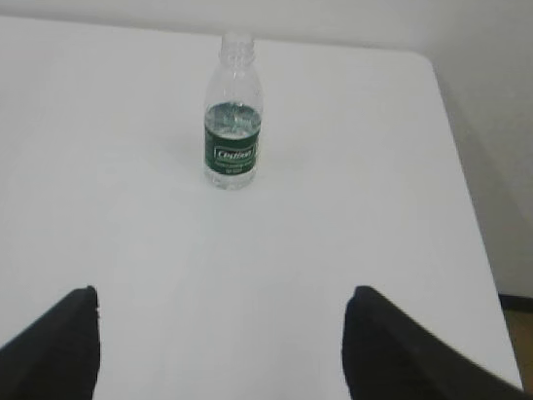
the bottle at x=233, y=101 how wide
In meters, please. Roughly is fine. 0.06 meters
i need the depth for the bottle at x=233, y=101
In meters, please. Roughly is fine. 0.46 meters
